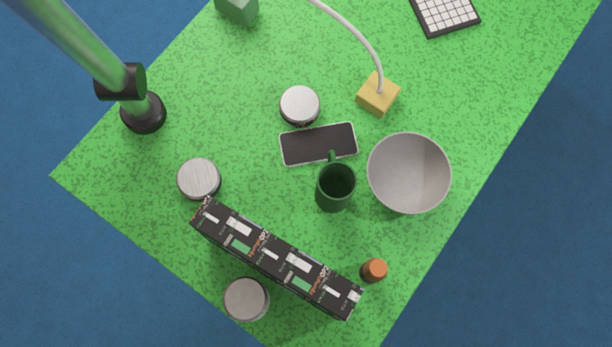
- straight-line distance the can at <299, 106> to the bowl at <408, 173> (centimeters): 25.8
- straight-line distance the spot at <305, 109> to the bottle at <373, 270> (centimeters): 35.1
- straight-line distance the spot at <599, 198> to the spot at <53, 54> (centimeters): 203.1
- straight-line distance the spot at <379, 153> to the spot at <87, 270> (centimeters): 111.9
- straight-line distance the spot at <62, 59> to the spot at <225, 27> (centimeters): 103.1
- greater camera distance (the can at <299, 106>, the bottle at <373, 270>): can
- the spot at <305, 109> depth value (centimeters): 98.7
